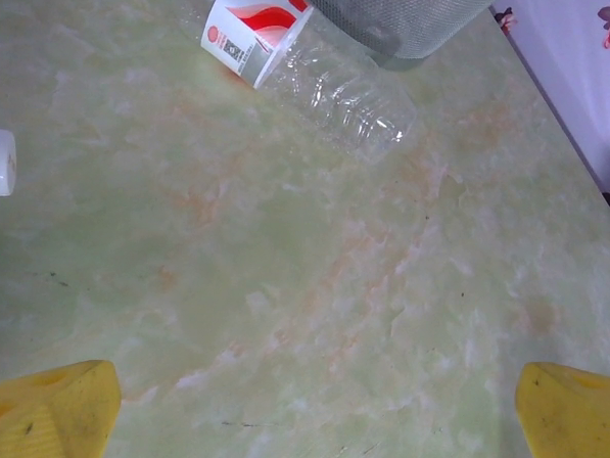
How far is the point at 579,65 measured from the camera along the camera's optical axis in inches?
21.62

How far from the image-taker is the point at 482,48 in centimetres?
50.9

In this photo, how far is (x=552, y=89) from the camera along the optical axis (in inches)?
22.97

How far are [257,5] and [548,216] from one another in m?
0.38

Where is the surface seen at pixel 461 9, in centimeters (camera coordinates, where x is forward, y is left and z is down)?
(34.8, -13.7, -19.3)

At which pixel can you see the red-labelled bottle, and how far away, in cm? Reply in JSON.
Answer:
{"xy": [312, 69], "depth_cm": 26.4}

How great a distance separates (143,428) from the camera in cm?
19.9

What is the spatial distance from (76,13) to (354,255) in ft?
0.80

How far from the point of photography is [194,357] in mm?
222

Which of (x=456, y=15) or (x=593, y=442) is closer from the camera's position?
(x=593, y=442)

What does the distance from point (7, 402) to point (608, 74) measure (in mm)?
691

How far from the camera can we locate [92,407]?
0.280ft

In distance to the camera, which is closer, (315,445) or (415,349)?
(315,445)

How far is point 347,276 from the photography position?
289mm

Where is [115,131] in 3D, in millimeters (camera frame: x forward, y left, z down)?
(245, 115, -59)

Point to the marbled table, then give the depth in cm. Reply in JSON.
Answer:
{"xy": [322, 293], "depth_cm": 27.4}

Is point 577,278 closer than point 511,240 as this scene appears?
No

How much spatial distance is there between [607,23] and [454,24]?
1.002ft

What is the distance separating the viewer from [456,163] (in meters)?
0.40
